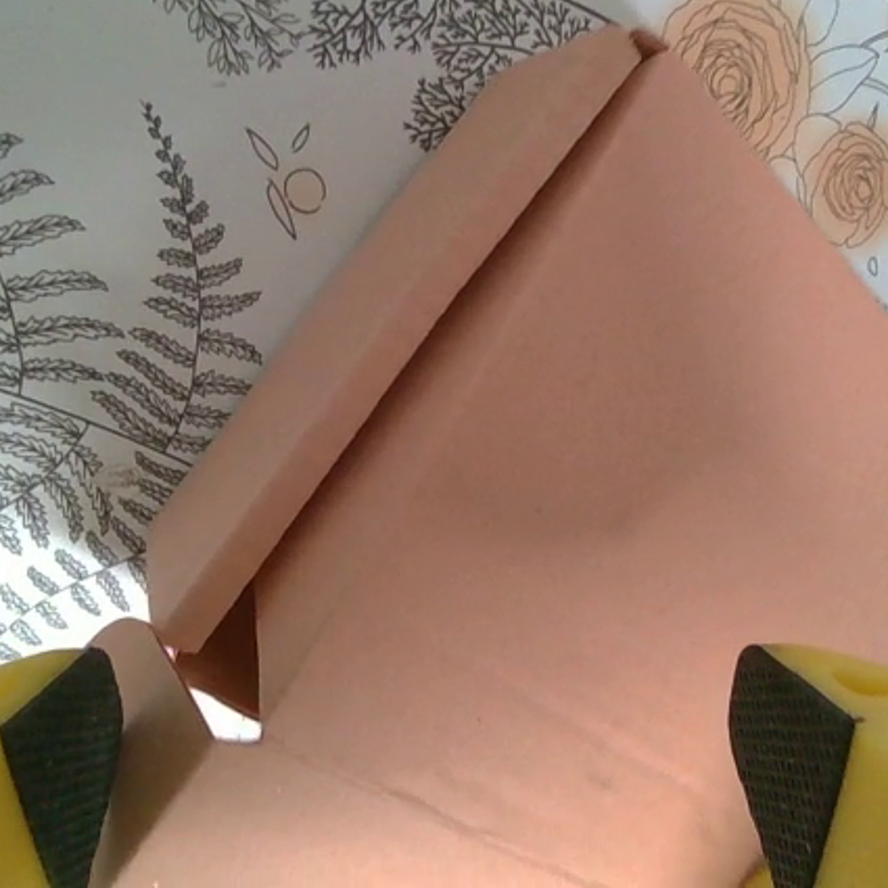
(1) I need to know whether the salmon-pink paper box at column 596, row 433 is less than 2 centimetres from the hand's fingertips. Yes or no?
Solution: no
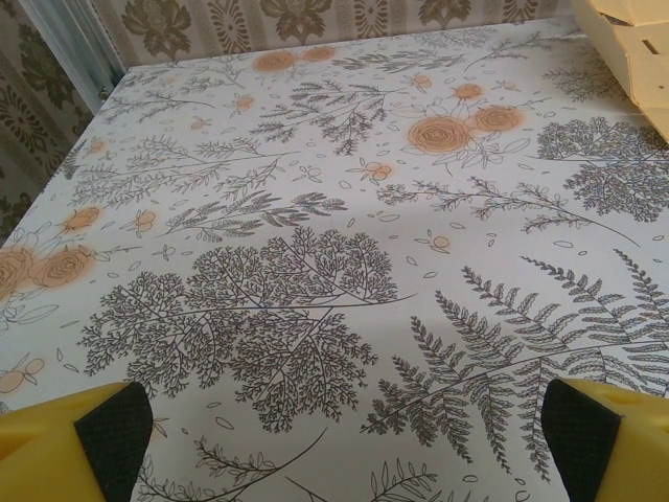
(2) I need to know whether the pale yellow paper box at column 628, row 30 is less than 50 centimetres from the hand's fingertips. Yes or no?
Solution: yes
